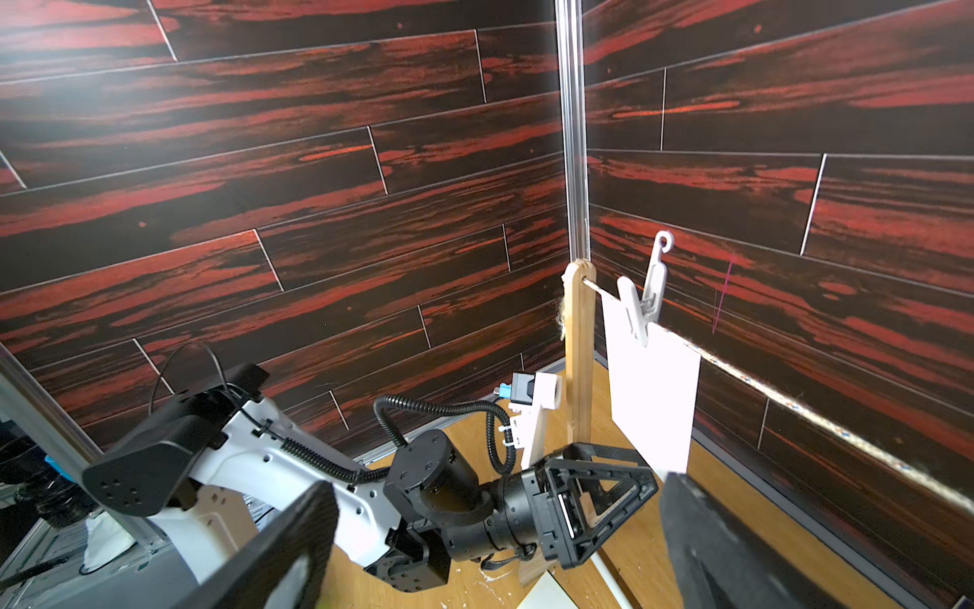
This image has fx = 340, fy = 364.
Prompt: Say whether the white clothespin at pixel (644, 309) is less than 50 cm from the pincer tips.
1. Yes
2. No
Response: 1

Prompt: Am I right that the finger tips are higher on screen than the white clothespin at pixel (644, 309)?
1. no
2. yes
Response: 1

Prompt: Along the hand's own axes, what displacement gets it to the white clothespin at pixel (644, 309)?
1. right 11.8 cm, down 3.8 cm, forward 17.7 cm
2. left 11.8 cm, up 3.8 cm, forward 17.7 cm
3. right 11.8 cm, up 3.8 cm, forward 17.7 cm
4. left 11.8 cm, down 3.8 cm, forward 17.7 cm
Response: 1

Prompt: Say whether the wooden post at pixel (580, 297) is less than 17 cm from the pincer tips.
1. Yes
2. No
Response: 2

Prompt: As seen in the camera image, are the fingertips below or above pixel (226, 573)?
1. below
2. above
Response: 2

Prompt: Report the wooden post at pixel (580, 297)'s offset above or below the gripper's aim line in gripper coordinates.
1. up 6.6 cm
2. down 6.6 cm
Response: 2

